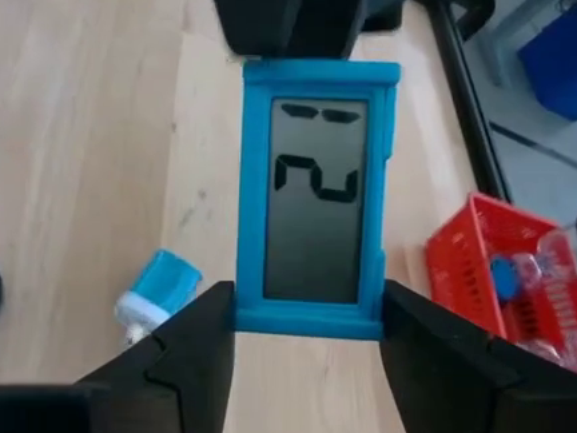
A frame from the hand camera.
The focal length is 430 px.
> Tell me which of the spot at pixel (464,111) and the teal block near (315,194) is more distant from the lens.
The spot at pixel (464,111).
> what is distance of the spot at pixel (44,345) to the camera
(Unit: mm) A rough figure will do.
188 mm.
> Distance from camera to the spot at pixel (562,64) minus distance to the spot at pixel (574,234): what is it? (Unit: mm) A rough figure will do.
2379 mm.
